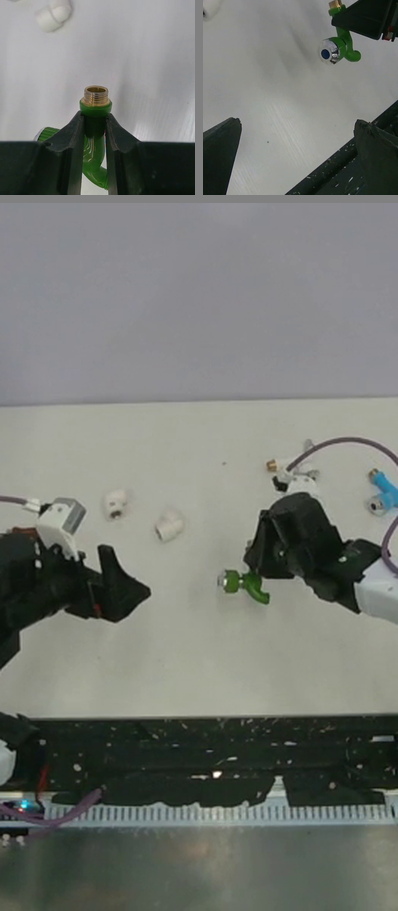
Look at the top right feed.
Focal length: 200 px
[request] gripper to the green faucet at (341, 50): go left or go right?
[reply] Right
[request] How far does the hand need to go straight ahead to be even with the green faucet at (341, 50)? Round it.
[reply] Approximately 0.16 meters
